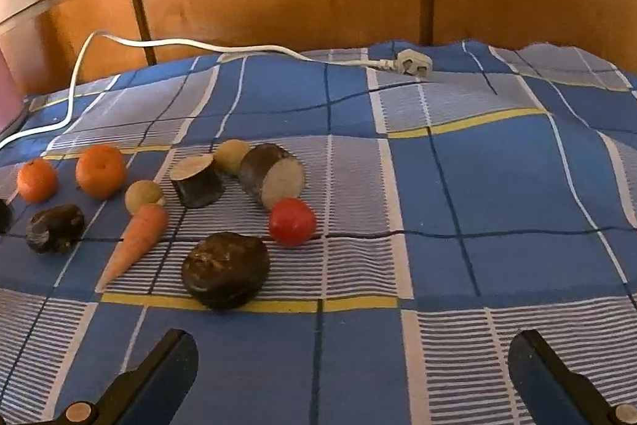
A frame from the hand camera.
Input: Suppose the picture is reflected across a vertical line. Would the carrot then sit to the right or left of the red tomato at column 290, row 221?
A) left
B) right
Output: B
Input: Which way must the camera pan, left or right, for the carrot to arrive at the middle of the frame?
A) right
B) left
Output: B
